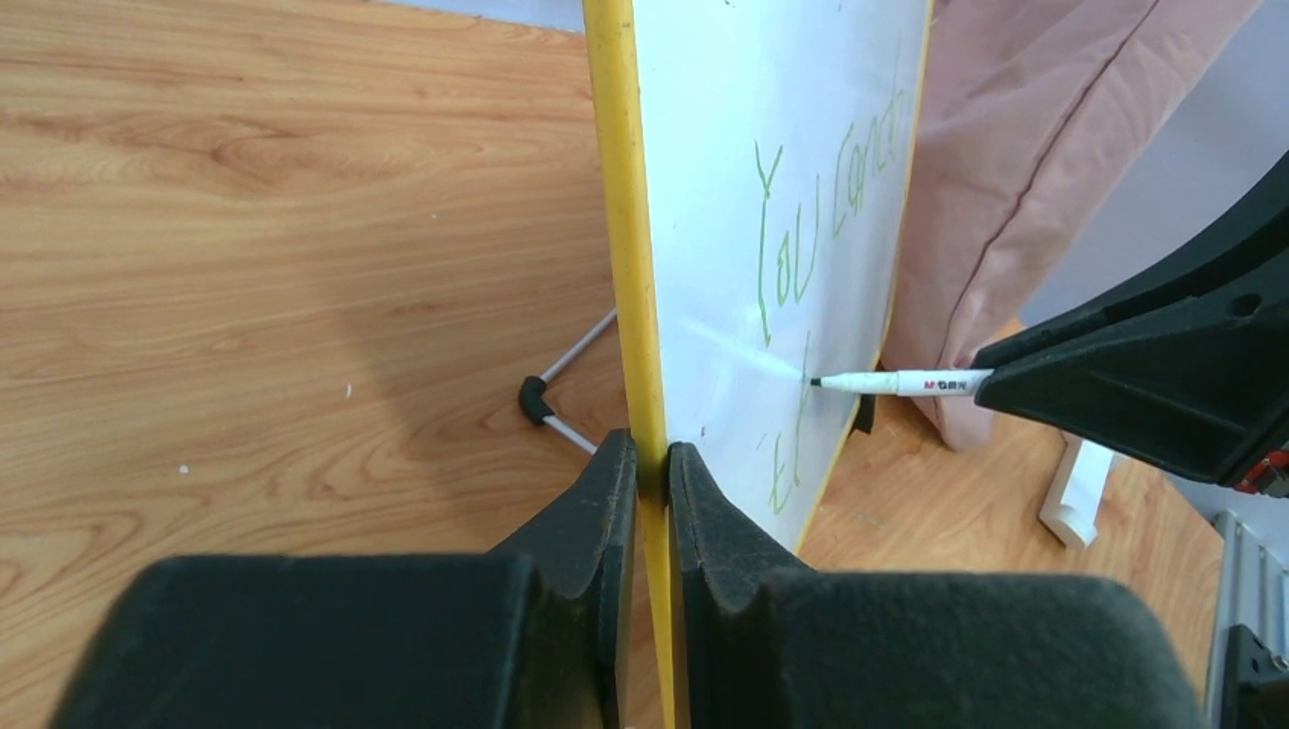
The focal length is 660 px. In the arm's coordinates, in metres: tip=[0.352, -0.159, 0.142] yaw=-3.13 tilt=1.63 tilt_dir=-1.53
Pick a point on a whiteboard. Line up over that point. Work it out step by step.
Whiteboard: pixel (780, 79)
Going straight down, the gripper lands at: (653, 452)
Gap right in the picture ≈ 0.003 m
Gap up in the picture ≈ 0.073 m
Picture right, in the arm's axes = (cos(yaw), sin(yaw)) = (cos(-3.13), sin(-3.13)) = (-1.000, -0.012)
Picture up, in the arm's axes = (-sin(yaw), cos(yaw)) = (0.012, -1.000)
Move = gap right × picture right + gap up × picture up = 0.003 × (-1.000, -0.012) + 0.073 × (0.012, -1.000) = (-0.002, -0.073) m
Target = tip + move = (0.352, -0.159) + (-0.002, -0.073) = (0.350, -0.232) m
Distance to move = √((-0.002)² + (-0.073)²) = 0.073 m
Lined up before the move (within 0.02 m)? 0.073 ≥ 0.02, so no
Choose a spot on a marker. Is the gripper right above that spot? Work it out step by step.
Marker: pixel (911, 383)
Going straight down, the gripper lands at: (653, 452)
Gap right in the picture ≈ 0.117 m
Gap up in the picture ≈ 0.084 m
Picture right, in the arm's axes = (cos(yaw), sin(yaw)) = (cos(-3.13), sin(-3.13)) = (-1.000, -0.012)
Picture up, in the arm's axes = (-sin(yaw), cos(yaw)) = (0.012, -1.000)
Move = gap right × picture right + gap up × picture up = 0.117 × (-1.000, -0.012) + 0.084 × (0.012, -1.000) = (-0.116, -0.085) m
Target = tip + move = (0.352, -0.159) + (-0.116, -0.085) = (0.236, -0.244) m
Distance to move = √((-0.116)² + (-0.085)²) = 0.144 m
Lined up (within 0.02 m)? 0.144 ≥ 0.02, so no
